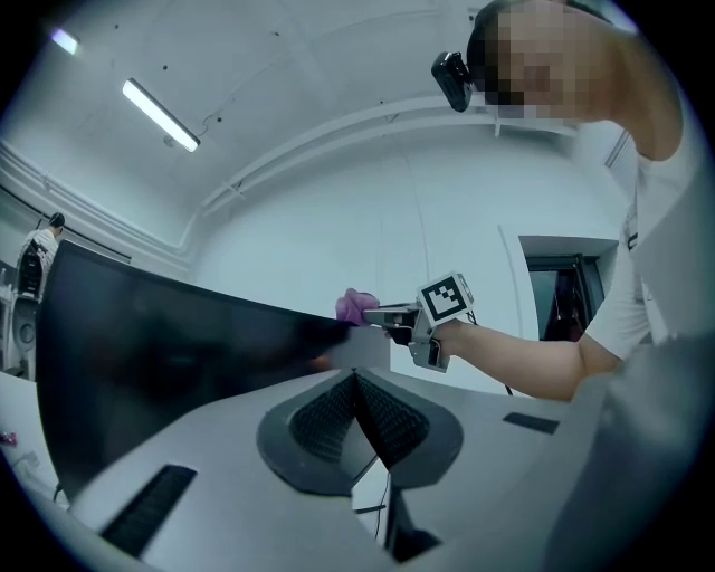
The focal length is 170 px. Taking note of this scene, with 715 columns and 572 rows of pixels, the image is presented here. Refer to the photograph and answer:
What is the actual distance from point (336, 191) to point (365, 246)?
747 mm

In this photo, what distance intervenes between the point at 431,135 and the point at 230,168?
279.0cm

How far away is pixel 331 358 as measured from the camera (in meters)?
0.25

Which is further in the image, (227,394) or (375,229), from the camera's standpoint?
(375,229)

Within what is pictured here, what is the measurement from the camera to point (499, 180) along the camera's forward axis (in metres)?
0.96

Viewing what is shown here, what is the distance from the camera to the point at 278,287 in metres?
1.43

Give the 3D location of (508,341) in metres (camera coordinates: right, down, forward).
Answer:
(0.243, 0.088, 0.205)

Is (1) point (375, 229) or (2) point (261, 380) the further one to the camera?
(1) point (375, 229)

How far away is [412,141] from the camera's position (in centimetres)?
139.8

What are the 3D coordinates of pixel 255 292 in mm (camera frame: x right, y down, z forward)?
(-986, 67, 1531)

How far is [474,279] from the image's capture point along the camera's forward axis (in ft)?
2.85

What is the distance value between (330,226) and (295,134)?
151.2 cm

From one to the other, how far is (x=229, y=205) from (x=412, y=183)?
2957 mm

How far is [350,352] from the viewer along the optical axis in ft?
0.97

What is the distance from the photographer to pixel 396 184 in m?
1.28

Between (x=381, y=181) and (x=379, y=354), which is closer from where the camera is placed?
(x=379, y=354)

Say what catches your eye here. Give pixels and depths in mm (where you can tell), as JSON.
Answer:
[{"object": "cloth", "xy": [358, 304], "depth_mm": 354}, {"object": "monitor", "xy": [169, 356]}]

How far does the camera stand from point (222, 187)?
1.73 meters
